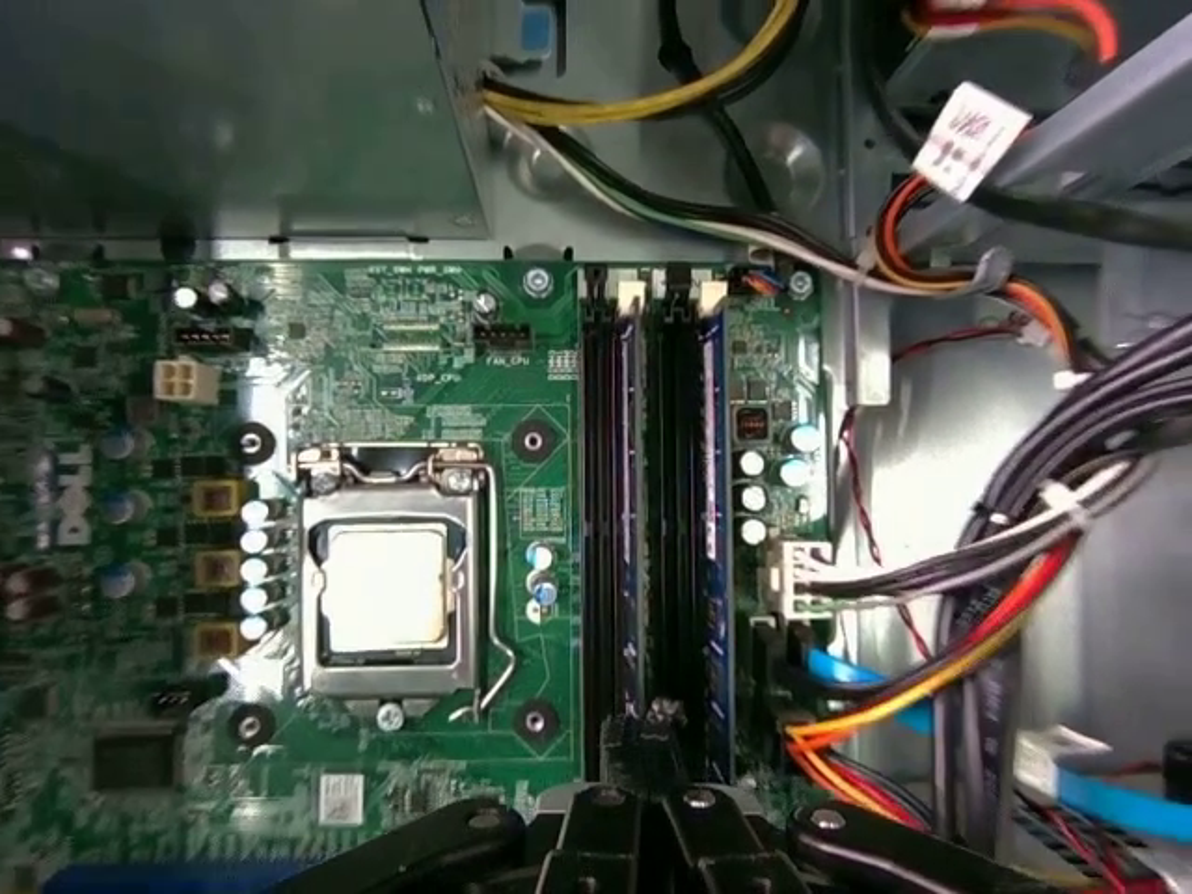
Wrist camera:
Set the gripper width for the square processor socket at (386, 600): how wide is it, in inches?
1.3 inches

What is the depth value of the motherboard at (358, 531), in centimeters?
19.3 centimeters

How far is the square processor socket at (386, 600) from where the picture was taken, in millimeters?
192 millimeters

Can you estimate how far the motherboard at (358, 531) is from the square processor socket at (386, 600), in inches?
0.8 inches

